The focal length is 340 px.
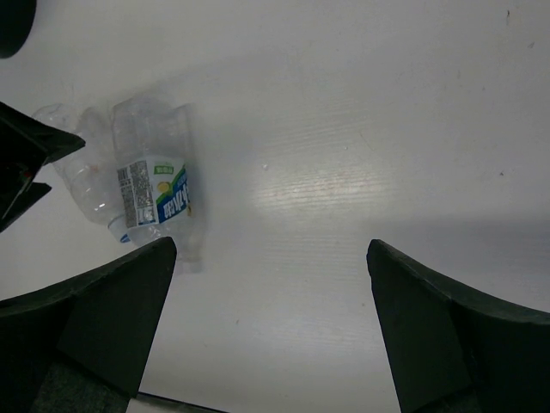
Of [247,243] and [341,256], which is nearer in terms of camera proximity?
[341,256]

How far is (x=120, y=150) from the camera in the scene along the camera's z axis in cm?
35.6

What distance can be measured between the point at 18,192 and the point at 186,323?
22.5 centimetres

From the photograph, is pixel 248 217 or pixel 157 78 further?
pixel 157 78

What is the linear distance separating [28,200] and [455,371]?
17.85 inches

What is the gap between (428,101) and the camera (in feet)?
0.932

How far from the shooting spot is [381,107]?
0.300 meters

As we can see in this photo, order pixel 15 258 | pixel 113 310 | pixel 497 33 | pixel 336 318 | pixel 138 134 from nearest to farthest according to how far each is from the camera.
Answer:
pixel 113 310, pixel 497 33, pixel 336 318, pixel 138 134, pixel 15 258

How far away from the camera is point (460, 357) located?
7.0 centimetres

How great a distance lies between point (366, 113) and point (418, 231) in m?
0.115

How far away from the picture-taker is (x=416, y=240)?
29.3 centimetres

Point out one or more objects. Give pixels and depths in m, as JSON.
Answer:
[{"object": "labelled bottle", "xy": [153, 194], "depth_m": 0.342}]

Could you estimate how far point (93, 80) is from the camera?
0.460 metres

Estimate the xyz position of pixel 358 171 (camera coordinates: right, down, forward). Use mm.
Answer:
(70, -30, 312)

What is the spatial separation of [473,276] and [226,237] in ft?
0.799

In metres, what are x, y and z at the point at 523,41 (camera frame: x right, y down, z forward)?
(0.184, -0.123, 0.254)

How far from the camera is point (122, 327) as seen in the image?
105 millimetres

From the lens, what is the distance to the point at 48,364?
0.240 feet
